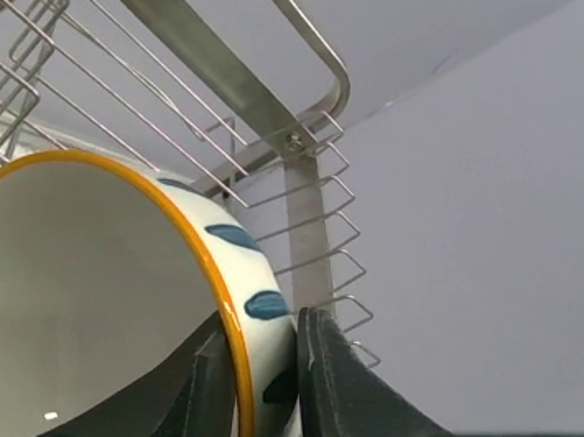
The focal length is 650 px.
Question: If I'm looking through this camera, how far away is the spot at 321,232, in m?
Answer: The depth is 0.401 metres.

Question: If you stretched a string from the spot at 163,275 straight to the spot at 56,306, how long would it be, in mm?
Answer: About 43 millimetres apart.

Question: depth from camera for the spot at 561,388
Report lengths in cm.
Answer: Somewhere near 79.9 centimetres.

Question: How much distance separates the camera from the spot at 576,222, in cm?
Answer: 83.0 centimetres.

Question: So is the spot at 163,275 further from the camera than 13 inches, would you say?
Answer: no

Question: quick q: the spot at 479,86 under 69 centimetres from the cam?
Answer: no

